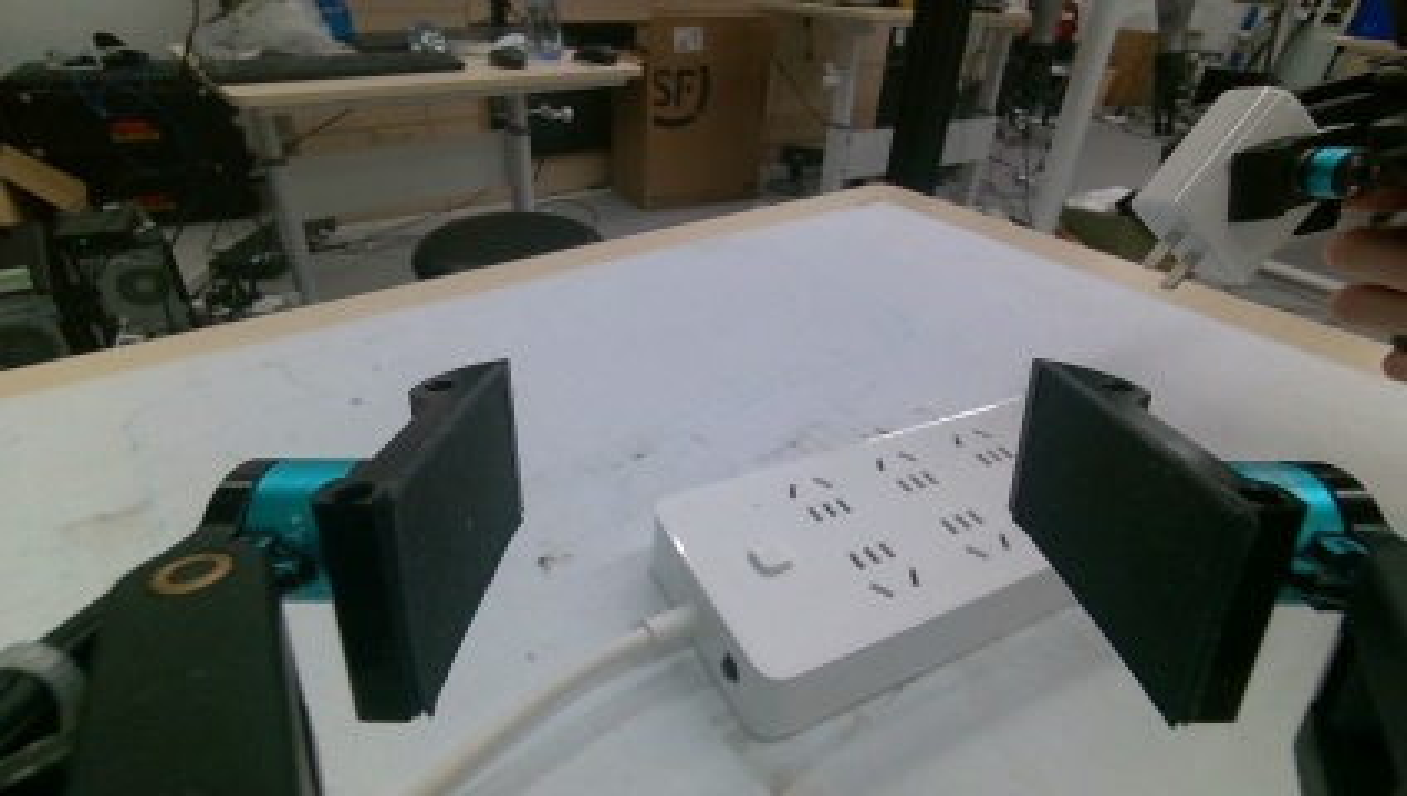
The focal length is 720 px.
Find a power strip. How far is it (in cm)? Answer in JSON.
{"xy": [851, 562], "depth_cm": 24.5}
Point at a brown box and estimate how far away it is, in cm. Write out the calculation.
Location: (691, 111)
Opposite edges: (614, 104), (763, 115)
Span in the image = sqrt((763 - 614)**2 + (115 - 104)**2) = 149 px
True span ~ 57.8 cm
Distance = focal length * true span / span in the image = 720 * 57.8 / 149 = 279.3 cm
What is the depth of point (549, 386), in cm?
38.5
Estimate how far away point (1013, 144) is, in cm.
320.1
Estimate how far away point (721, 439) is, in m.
0.352
